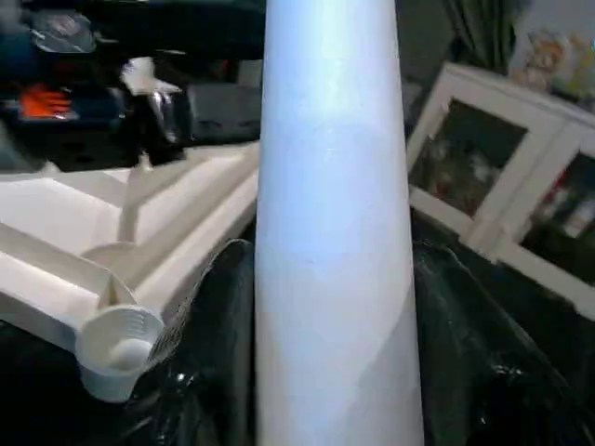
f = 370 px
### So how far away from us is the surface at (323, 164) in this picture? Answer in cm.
9.4 centimeters.

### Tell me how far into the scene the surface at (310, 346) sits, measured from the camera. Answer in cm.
8.2 centimeters.

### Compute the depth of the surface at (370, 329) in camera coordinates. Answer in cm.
8.3 centimeters.

